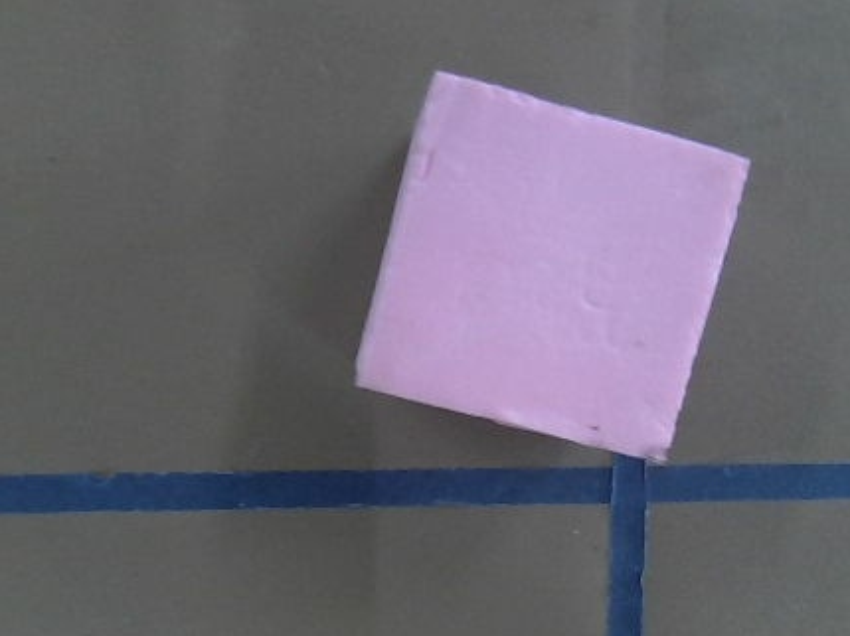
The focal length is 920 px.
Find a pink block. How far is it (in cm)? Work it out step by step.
Position in the image: (560, 234)
Opposite edges: (392, 226), (707, 309)
Size in pixels = sqrt((707 - 392)^2 + (309 - 226)^2) = 326 px
True size: about 6.2 cm
Distance from the camera = focal length * true size / size in pixels = 920 * 6.2 / 326 = 17.5 cm
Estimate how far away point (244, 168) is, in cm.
22.1
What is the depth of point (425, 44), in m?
0.22
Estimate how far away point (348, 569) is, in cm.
23.5
